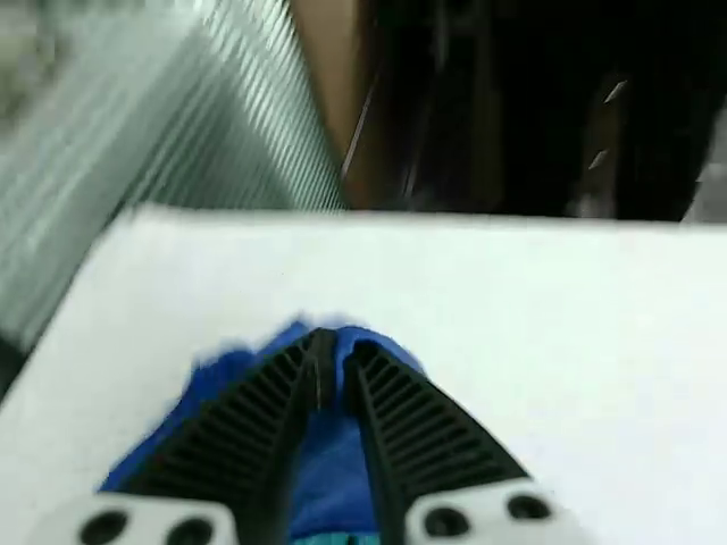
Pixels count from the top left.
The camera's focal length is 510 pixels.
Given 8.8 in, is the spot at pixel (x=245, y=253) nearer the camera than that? No
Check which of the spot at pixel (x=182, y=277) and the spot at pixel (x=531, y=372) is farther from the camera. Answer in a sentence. Out of the spot at pixel (x=182, y=277) and the spot at pixel (x=531, y=372), the one further from the camera is the spot at pixel (x=182, y=277).
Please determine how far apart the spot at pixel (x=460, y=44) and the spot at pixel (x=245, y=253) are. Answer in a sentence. The estimated distance from the spot at pixel (x=245, y=253) to the spot at pixel (x=460, y=44) is 55.9 in.
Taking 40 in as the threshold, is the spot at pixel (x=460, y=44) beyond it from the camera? Yes
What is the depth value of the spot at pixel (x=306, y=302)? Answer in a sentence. The distance between the lens and the spot at pixel (x=306, y=302) is 18.7 in.
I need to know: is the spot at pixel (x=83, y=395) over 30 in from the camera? No
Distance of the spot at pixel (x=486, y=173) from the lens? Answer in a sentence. The camera sees the spot at pixel (x=486, y=173) at a depth of 53.9 in.
